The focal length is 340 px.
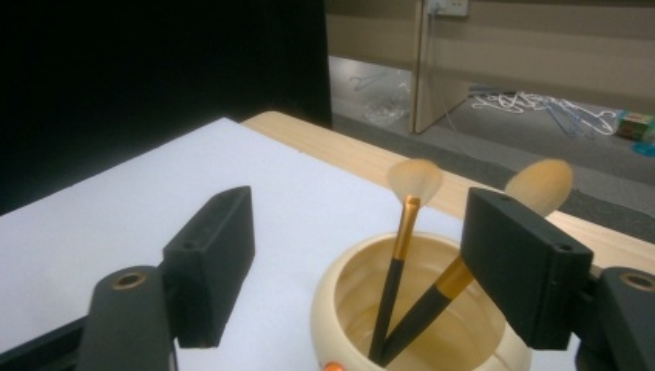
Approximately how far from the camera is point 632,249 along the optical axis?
312mm

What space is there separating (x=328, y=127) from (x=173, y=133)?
64.1 cm

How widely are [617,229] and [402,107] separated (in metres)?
1.157

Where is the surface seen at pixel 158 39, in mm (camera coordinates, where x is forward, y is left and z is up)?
(786, 397, 344)

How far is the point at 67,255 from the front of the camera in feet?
1.125

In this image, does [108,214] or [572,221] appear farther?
[108,214]

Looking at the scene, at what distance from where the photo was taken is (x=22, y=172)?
660 millimetres

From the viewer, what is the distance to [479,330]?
18.7 cm

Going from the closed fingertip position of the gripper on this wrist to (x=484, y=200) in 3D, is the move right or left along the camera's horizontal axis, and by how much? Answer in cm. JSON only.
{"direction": "right", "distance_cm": 3.5}

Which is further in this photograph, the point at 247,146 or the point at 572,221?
the point at 247,146

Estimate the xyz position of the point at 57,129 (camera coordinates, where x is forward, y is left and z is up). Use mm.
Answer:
(683, 551, 115)

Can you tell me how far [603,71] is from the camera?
1123 mm

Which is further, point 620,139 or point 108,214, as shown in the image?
point 620,139

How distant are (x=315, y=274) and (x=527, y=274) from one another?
0.239 meters

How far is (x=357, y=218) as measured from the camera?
351 mm

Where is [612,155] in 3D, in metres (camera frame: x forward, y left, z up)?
(1.507, -1.292, 0.136)

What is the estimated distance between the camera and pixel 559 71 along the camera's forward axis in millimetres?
1192

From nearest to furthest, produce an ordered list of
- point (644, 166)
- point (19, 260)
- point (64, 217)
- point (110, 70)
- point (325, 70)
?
point (19, 260) → point (64, 217) → point (110, 70) → point (325, 70) → point (644, 166)

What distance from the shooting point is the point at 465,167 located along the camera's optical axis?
147.8cm

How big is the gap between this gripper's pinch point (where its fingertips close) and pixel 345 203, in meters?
0.261

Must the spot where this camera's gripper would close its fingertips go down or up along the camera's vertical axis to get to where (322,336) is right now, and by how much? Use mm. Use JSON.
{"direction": "down", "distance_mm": 63}

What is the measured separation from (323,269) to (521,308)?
0.236 meters

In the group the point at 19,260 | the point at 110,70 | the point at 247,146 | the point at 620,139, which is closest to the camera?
the point at 19,260

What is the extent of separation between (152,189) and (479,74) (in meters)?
1.340

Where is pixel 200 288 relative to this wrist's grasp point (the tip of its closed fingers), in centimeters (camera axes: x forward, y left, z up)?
(-4.3, 3.5, -1.5)

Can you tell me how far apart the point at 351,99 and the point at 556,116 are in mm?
1127

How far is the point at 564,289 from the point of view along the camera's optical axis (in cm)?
6.8
